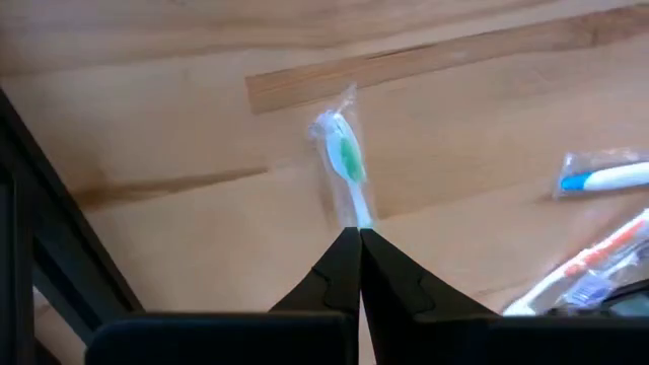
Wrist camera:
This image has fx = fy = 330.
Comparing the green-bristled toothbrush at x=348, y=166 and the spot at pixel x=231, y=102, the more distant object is the green-bristled toothbrush at x=348, y=166.
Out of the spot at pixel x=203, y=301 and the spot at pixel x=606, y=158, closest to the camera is the spot at pixel x=203, y=301.
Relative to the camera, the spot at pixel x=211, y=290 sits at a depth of 208 mm.
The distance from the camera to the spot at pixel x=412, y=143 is 191 mm.
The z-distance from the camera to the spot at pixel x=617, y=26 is 187 mm.
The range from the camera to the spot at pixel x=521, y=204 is 250 mm.
